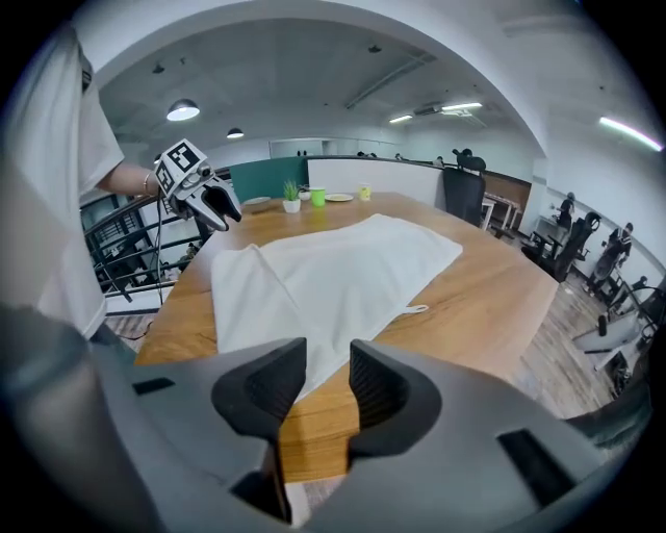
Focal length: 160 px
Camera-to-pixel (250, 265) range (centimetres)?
29.3 centimeters
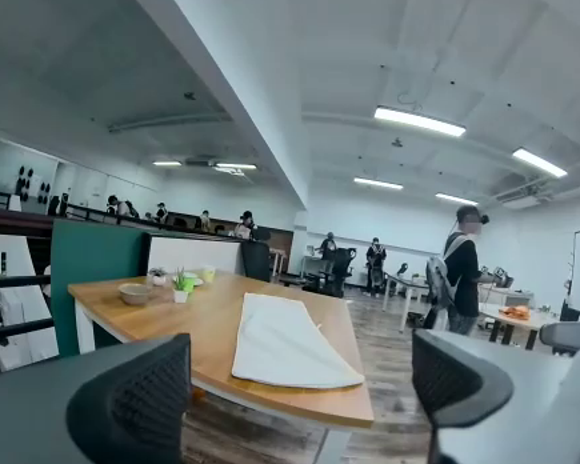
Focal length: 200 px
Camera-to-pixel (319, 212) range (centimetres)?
556.8 centimeters
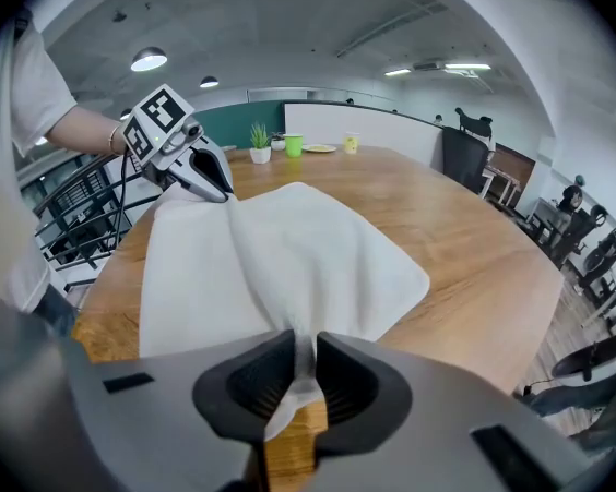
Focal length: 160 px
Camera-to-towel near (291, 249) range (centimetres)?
18.0 centimeters
